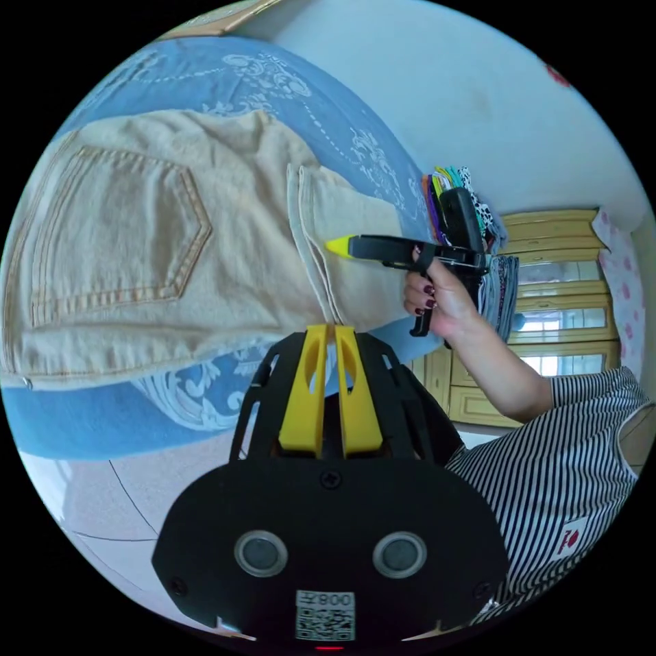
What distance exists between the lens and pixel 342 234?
1.231 feet

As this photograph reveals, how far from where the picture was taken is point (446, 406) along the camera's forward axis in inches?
84.40

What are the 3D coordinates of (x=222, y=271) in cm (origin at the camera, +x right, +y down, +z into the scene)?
(-12.8, -7.0, 20.9)

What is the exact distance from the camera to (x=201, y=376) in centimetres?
19.6

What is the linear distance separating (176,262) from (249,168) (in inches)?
6.97

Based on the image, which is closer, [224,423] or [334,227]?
[224,423]

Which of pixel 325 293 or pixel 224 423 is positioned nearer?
pixel 224 423

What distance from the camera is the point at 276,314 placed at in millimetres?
256

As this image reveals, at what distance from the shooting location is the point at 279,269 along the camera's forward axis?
27.3cm

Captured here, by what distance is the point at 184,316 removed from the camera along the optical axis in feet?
0.57

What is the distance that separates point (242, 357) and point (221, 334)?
0.149 ft

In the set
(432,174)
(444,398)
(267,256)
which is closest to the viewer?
(267,256)

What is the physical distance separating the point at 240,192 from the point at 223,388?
265 millimetres

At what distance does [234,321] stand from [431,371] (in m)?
2.65

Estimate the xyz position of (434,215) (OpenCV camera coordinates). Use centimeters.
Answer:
(68.5, -73.0, 101.4)

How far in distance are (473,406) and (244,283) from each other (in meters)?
2.69

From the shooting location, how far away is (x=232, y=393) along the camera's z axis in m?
0.22

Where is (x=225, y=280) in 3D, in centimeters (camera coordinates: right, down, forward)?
(-12.4, -5.9, 21.2)

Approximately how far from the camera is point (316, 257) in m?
0.32

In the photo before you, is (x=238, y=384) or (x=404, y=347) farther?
(x=404, y=347)

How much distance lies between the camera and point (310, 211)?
318 millimetres

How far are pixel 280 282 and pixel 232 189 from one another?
0.503 ft

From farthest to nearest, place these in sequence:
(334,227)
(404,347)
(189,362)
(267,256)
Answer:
(404,347)
(334,227)
(267,256)
(189,362)
